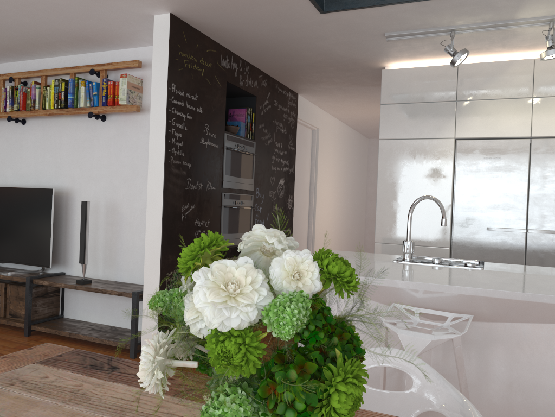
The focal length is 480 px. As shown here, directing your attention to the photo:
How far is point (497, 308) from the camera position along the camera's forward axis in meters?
2.16

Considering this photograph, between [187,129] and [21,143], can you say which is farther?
[21,143]

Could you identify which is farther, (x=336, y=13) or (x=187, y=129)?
(x=187, y=129)

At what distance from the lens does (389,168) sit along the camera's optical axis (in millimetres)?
4225

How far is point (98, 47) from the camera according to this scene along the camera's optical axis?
4.17 meters

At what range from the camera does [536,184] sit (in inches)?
149

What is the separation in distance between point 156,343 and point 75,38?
3.96 metres

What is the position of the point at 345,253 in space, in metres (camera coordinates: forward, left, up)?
(3.19, -0.45, -0.30)

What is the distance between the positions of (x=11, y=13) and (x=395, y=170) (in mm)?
3222

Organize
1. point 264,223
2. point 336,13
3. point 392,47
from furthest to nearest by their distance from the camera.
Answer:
point 264,223 → point 392,47 → point 336,13

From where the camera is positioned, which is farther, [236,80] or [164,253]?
[236,80]

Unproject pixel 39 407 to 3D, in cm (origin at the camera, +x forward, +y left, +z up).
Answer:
(107, 53, -44)

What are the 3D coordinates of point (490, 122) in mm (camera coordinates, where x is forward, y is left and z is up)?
(3901, -1731, 693)

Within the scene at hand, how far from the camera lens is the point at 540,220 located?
12.3 ft

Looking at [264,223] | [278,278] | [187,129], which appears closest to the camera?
[278,278]

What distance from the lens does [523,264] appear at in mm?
3809

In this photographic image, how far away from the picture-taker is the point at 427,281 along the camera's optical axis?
7.50 feet

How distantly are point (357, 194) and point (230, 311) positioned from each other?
7895 millimetres

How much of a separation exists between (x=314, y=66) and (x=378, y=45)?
794 mm

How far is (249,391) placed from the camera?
0.64 m

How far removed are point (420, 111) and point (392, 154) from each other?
43 cm

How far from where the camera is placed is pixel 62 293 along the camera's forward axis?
4.45 meters

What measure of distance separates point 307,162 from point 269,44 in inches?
97.4
